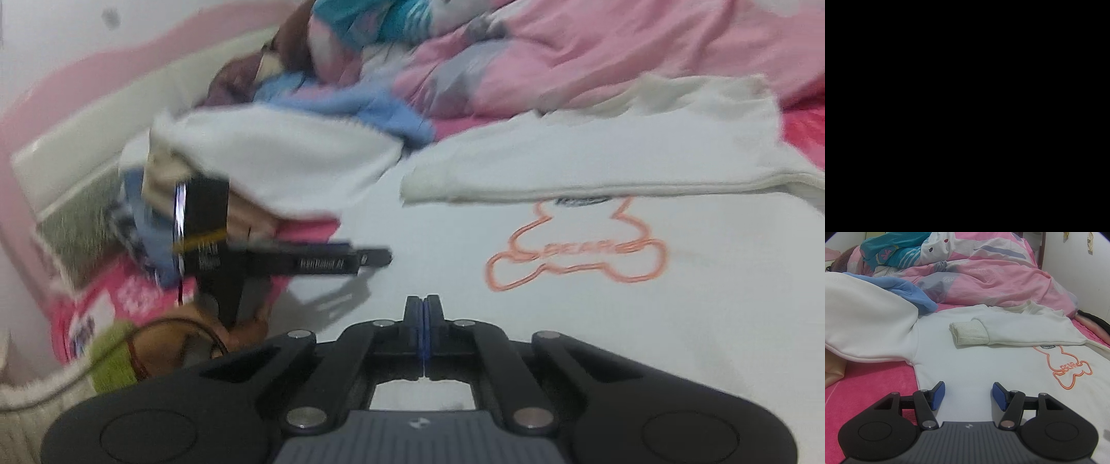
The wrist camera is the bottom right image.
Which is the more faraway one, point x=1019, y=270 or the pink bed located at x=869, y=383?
Point x=1019, y=270.
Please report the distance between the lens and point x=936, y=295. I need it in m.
0.421 m.
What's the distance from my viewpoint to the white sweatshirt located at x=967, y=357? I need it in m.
0.202 m.
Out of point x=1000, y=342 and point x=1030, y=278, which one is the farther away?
Point x=1030, y=278.
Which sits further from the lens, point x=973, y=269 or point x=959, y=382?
Point x=973, y=269.
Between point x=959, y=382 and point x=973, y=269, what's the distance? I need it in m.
0.482 m.
